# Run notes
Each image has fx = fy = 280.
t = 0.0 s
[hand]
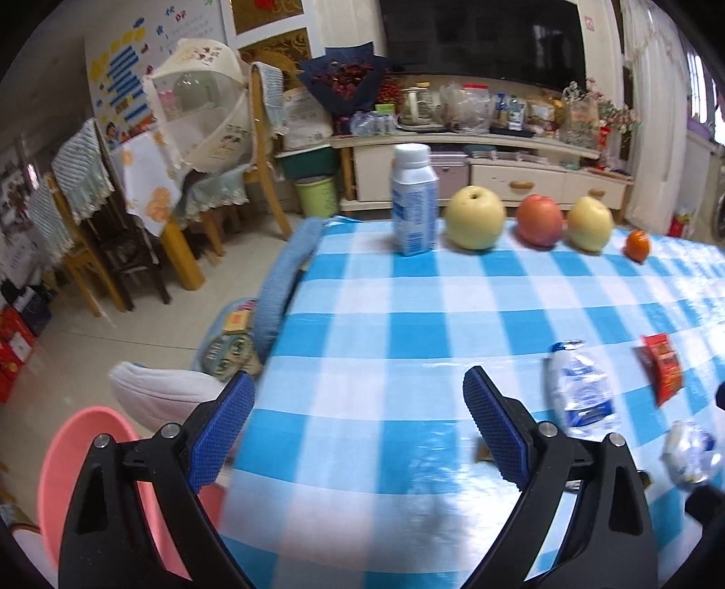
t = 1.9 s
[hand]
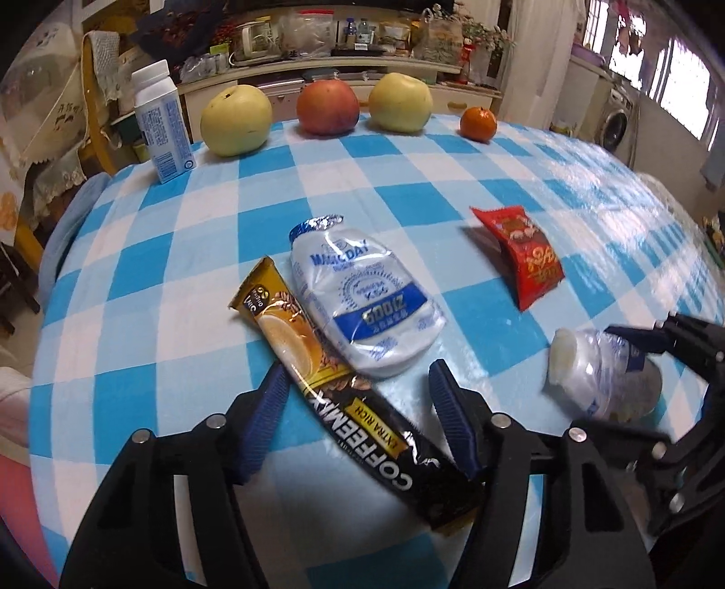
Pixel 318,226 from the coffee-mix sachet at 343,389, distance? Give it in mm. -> 90 millimeters
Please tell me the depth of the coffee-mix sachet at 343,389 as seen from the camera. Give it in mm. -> 108 millimeters
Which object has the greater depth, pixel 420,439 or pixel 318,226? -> pixel 318,226
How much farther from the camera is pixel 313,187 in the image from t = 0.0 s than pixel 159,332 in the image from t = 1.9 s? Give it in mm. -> 1219 millimeters
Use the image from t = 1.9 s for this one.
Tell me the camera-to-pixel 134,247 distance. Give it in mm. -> 171 millimeters
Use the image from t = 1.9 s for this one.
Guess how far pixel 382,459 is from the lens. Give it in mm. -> 92 millimeters
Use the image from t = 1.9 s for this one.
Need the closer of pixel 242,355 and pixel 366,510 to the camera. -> pixel 366,510
